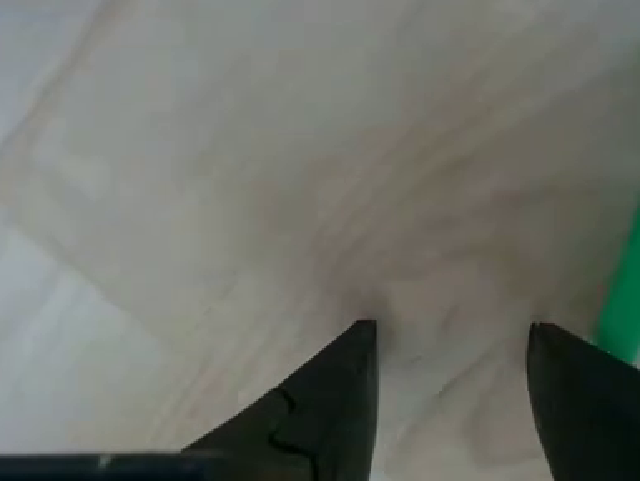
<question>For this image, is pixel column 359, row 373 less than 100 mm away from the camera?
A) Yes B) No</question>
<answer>A</answer>
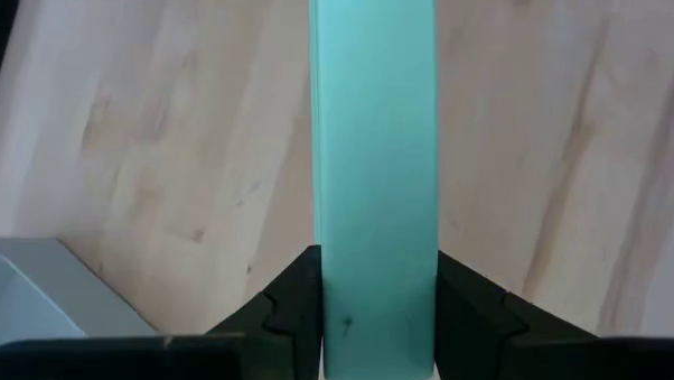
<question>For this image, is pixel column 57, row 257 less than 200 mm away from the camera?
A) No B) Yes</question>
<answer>A</answer>
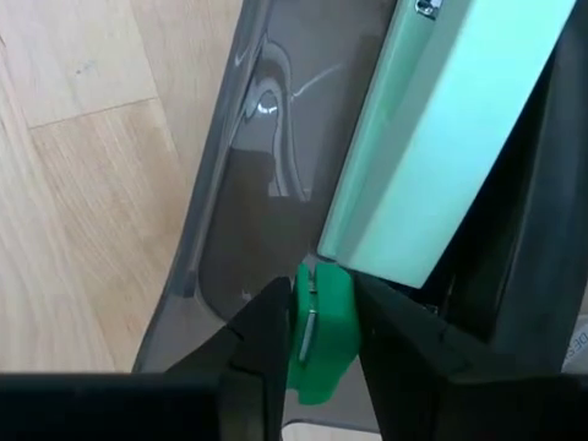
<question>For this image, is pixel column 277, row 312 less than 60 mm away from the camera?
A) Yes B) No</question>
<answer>B</answer>
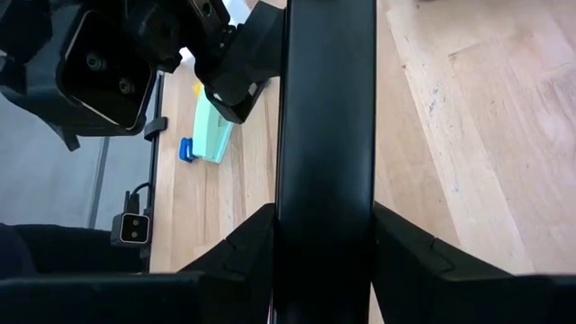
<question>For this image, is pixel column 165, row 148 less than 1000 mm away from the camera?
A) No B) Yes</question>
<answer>B</answer>
